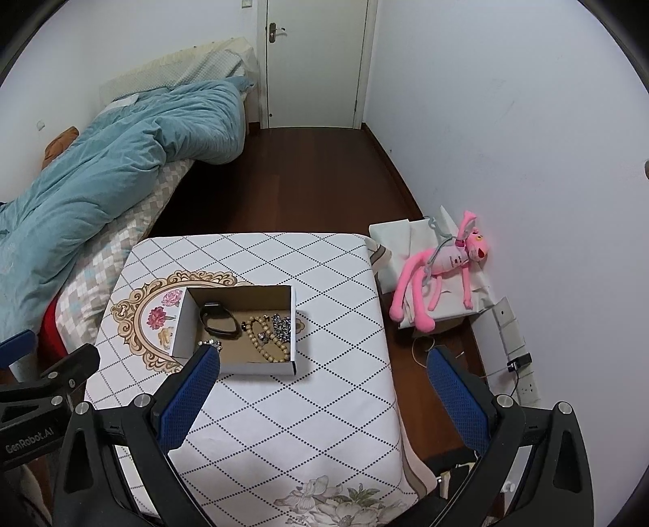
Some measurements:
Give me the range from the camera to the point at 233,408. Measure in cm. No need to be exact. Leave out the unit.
32
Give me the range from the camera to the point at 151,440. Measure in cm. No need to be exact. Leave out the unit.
5
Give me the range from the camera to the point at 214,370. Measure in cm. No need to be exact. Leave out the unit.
10
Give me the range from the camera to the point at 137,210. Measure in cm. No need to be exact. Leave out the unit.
56
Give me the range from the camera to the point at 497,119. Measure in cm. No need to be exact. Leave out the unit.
52
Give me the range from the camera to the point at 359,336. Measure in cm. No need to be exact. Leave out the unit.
40
